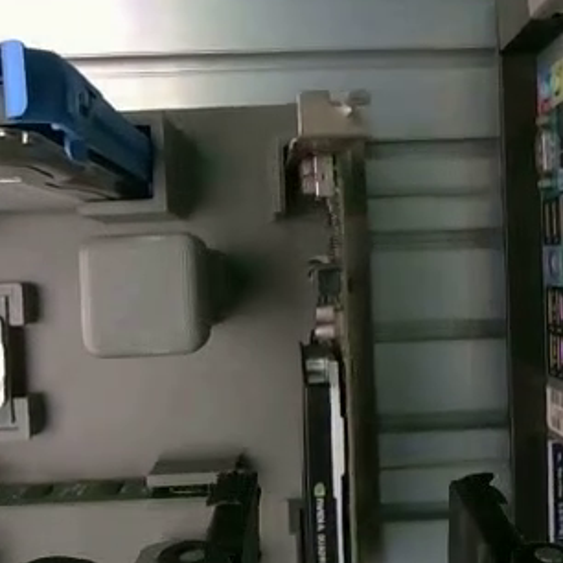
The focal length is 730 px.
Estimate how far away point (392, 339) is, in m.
0.317
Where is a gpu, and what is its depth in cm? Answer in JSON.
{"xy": [326, 464], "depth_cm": 23.7}
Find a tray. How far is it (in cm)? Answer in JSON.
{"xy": [98, 425], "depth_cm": 30.9}
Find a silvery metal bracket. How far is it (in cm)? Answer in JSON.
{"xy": [317, 114], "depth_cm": 18.9}
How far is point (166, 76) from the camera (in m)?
0.314
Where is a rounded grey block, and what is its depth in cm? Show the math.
Location: (148, 295)
Endpoints: (82, 298), (210, 292)
Size in pixels = sqrt((210 - 82)**2 + (298 - 292)**2) = 128 px
Physical size ~ 3.0 cm
Distance from the camera = focal length * physical size / size in pixels = 730 * 3.0 / 128 = 17.1 cm
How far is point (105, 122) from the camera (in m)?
0.208
